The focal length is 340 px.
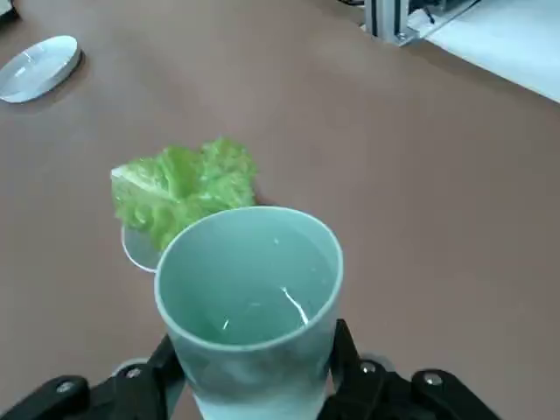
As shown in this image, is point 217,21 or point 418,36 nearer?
point 418,36

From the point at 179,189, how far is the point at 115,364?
17.3 cm

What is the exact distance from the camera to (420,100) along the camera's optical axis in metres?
0.38

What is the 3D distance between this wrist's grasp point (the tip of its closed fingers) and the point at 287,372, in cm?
5.1

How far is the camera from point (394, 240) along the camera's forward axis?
304 mm

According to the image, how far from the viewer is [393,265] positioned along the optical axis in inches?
11.53

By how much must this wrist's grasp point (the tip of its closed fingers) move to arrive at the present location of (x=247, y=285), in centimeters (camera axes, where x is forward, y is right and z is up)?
(0.4, -0.7, 2.0)

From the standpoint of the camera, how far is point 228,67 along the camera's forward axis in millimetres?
510

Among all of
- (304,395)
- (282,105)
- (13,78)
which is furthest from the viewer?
(13,78)

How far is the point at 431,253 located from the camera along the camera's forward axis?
29.0 centimetres

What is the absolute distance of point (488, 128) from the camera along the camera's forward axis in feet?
1.12

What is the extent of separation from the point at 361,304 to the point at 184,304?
18.6 cm

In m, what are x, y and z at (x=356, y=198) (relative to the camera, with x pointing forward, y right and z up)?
(0.337, 0.075, 0.013)

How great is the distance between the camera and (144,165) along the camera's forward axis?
339 mm

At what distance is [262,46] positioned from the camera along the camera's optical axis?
517 mm

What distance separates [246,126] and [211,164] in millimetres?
122

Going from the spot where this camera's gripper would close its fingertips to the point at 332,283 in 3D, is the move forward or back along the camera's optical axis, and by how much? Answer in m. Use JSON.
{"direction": "back", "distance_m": 0.029}

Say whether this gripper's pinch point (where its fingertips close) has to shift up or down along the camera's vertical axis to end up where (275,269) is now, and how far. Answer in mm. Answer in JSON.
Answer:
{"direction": "up", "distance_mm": 28}

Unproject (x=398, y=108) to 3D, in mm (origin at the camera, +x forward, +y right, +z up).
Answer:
(383, 133, 116)

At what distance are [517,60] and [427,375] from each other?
16.54 inches

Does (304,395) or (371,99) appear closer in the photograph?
(304,395)

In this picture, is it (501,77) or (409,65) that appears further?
(409,65)

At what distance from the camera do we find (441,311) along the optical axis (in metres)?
0.27

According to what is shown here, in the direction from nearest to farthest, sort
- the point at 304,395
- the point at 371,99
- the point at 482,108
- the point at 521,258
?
the point at 304,395 → the point at 521,258 → the point at 482,108 → the point at 371,99

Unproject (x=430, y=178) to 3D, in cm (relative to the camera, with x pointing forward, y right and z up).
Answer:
(32.7, 14.5, 3.1)

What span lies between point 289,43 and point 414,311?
41.6cm

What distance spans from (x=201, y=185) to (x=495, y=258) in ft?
0.87
